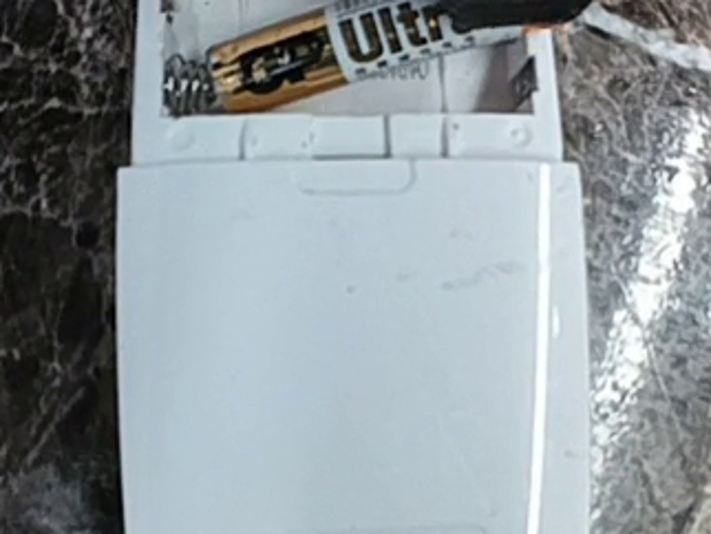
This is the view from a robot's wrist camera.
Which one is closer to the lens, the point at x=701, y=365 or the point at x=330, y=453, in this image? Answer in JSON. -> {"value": "point at x=330, y=453"}
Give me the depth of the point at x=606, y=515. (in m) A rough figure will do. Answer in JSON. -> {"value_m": 0.10}
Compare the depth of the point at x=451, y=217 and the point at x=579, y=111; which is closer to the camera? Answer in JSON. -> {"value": "point at x=451, y=217"}
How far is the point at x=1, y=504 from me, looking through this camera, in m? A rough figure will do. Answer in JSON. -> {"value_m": 0.09}
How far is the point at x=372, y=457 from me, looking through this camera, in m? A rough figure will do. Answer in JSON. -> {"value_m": 0.08}
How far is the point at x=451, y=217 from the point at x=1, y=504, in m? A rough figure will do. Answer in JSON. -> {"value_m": 0.07}
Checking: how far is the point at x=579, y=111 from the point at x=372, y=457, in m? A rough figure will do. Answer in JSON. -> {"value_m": 0.06}
